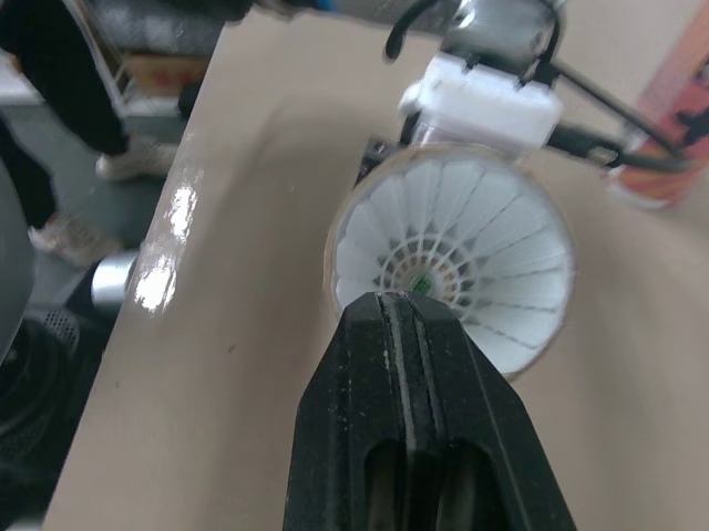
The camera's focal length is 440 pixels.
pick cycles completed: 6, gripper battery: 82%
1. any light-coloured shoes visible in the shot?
Yes, on the left
2. The spot at x=522, y=322 closer than the spot at x=178, y=282? True or false?
true
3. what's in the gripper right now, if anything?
The black fingers look closed with nothing clearly between them, though they overlap the round white ribbed object in view, so contact with it can't be ruled out.
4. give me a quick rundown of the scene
Black gripper fingers point at a round white object with radial ribs, which looks like a shuttlecock seen from its open end, over a glossy beige tabletop. Behind it is a white and black device with cables, with a reddish cylinder at the upper right. Someone's dark trousers and pale shoes show on the floor to the left.
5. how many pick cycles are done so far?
6 pick cycles have been completed.
